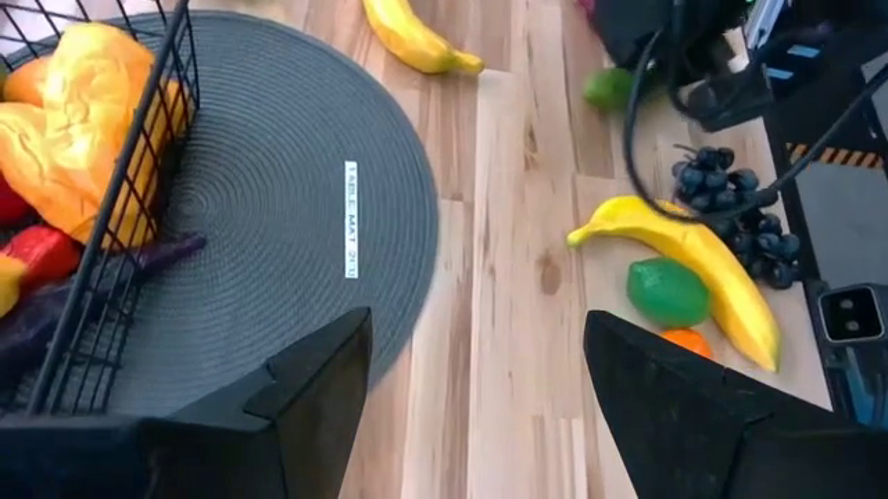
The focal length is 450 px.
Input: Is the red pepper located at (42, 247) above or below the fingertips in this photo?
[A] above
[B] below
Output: [A] above
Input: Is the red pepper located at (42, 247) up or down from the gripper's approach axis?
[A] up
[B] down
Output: [B] down
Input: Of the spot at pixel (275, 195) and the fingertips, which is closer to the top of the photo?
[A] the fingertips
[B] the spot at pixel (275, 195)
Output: [B] the spot at pixel (275, 195)
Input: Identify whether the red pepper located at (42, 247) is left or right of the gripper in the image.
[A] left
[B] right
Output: [A] left
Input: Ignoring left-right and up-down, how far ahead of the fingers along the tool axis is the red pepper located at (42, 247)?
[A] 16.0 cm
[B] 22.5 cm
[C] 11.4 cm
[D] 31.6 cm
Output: [A] 16.0 cm
